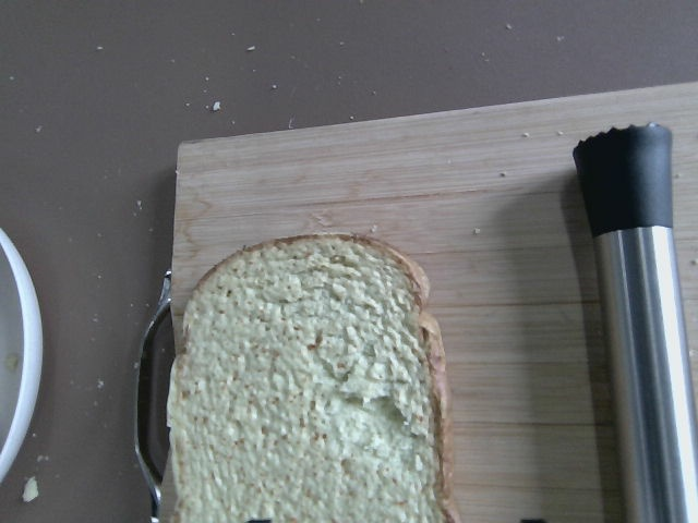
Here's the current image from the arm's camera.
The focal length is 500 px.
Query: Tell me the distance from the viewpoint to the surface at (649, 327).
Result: About 6.6 inches
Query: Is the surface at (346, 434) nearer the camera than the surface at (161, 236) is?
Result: Yes
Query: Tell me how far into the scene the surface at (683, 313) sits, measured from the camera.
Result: About 6.7 inches
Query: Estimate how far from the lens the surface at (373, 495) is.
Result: About 7.1 inches
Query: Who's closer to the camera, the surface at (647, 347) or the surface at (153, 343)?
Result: The surface at (647, 347)
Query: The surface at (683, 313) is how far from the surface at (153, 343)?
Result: About 8.8 inches
